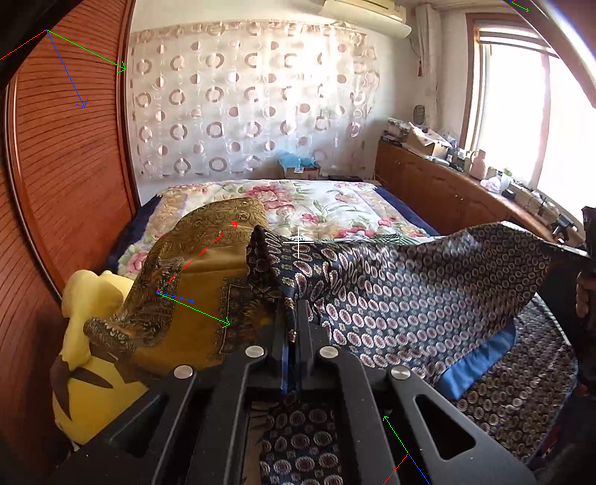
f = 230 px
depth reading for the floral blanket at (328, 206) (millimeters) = 1092
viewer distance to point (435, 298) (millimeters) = 181
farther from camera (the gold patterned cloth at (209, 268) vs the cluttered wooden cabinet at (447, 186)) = cluttered wooden cabinet
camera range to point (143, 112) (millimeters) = 1282
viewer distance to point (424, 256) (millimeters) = 212
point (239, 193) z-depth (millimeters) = 1117
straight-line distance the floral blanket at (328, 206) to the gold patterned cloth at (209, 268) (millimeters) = 931
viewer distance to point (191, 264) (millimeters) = 235
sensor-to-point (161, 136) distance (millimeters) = 1450
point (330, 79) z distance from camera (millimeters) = 1467
